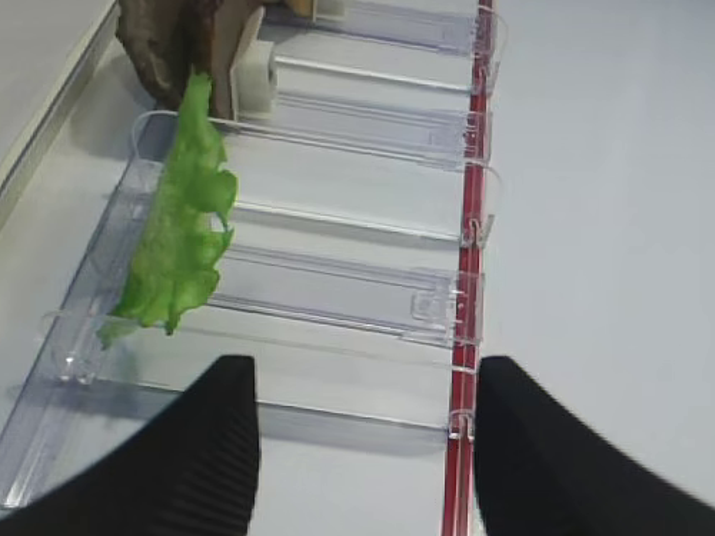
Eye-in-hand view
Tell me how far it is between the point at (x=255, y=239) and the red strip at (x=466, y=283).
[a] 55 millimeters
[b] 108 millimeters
b
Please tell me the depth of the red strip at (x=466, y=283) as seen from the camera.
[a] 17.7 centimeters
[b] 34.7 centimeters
b
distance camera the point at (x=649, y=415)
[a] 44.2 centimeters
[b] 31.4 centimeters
b
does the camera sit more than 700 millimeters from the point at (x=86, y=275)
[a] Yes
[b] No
b
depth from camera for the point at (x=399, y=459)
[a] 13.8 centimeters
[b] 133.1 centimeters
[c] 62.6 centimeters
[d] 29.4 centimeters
d
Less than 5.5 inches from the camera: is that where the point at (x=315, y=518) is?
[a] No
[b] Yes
a
